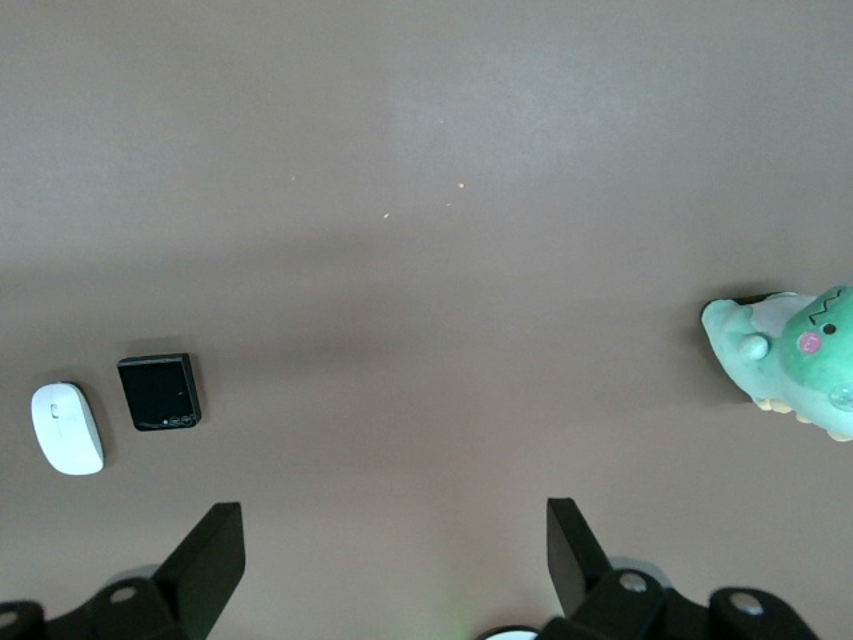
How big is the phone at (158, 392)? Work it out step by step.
Actual size ≈ 7.5 cm
Opposite edges: (127, 399), (195, 386)
Size in pixels = √((195 - 127)² + (399 - 386)²) = 69 px
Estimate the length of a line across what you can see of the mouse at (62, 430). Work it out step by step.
Actual size ≈ 6.2 cm
Opposite edges: (36, 438), (95, 422)
Size in pixels = √((95 - 36)² + (438 - 422)²) = 61 px
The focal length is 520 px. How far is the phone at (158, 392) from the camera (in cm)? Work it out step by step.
Depth = focal length · actual size / size in pixels = 520 · 7.5 / 69 = 56.5 cm
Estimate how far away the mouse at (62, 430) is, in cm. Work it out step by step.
Depth = focal length · actual size / size in pixels = 520 · 6.2 / 61 = 52.9 cm
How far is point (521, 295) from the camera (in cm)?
54.3
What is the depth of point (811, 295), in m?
0.546
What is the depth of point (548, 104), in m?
0.492
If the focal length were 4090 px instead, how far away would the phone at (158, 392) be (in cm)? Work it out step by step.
Depth = focal length · actual size / size in pixels = 4090 · 7.5 / 69 = 444.6 cm
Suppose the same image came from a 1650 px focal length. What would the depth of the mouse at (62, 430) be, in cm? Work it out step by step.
Depth = focal length · actual size / size in pixels = 1650 · 6.2 / 61 = 167.7 cm
